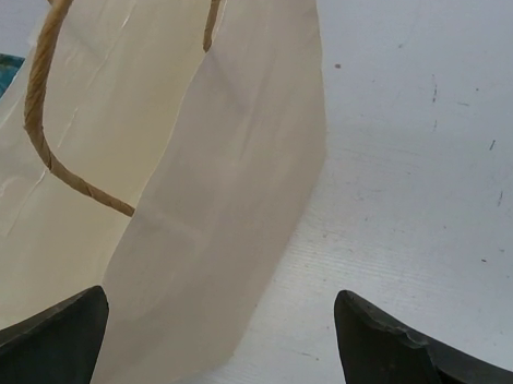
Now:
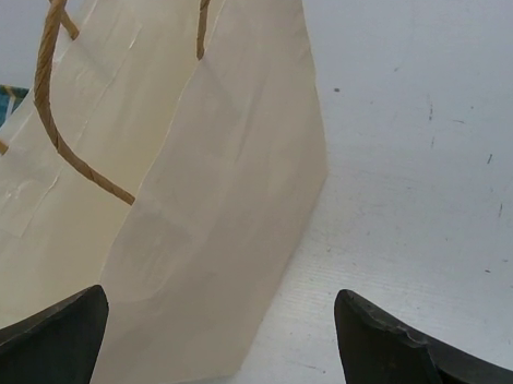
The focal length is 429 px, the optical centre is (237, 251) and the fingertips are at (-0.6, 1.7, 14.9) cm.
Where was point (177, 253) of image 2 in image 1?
[178, 260]
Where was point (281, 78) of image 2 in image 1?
[289, 64]
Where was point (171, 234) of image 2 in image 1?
[173, 241]
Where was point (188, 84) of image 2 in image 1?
[193, 79]
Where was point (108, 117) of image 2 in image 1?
[101, 104]
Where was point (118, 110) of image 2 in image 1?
[111, 96]
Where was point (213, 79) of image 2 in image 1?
[219, 71]
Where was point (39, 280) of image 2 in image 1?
[28, 283]
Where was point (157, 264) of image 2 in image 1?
[158, 274]
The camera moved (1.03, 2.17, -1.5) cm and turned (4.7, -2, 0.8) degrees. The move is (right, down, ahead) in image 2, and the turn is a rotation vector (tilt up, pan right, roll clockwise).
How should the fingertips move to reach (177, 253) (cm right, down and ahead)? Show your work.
Match in image 1: (178, 260)
Lens distortion: small
Corrected for the turn = (178, 260) rotated by (-4.7, 2, -0.8) degrees = (193, 296)
Disparity in y = 296 - 253 = 43 px
Pixels from centre = 296 - 251 = 45 px
Depth = (focal length * move down - pixels from centre * move ahead) / disparity = (429 * 2.17 - 45 * (-1.5)) / 43 = (930.93 - (-67.5)) / 43 = 998.43 / 43 = 23.2 cm
Right of the camera = (x - centre x) * depth / focal length = (177 - 237) * 23.2 / 429 = -3.2 cm
Down from the camera = (y - centre y) * depth / focal length = (253 - 251) * 23.2 / 429 = 0.1 cm
Offset = (right, down, depth) - fingertips = (-3.2, 0.1, 23.2) - (-0.6, 1.7, 14.9) = (-2.6, -1.6, 8.3) cm
Is that point where the fingertips would close? no
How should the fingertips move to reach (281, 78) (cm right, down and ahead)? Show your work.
Match in image 1: (289, 64)
Lens distortion: small
Corrected for the turn = (289, 64) rotated by (-4.7, 2, -0.8) degrees = (300, 103)
Disparity in y = 103 - 78 = 25 px
Pixels from centre = 103 - 251 = -148 px
Depth = (focal length * move down - pixels from centre * move ahead) / disparity = (429 * 2.17 - (-148) * (-1.5)) / 25 = (930.93 - 222) / 25 = 708.93 / 25 = 28.4 cm
Right of the camera = (x - centre x) * depth / focal length = (281 - 237) * 28.4 / 429 = 2.9 cm
Down from the camera = (y - centre y) * depth / focal length = (78 - 251) * 28.4 / 429 = -11.5 cm
Offset = (right, down, depth) - fingertips = (2.9, -11.5, 28.4) - (-0.6, 1.7, 14.9) = (3.5, -13.2, 13.5) cm
Is that point where the fingertips would close? no
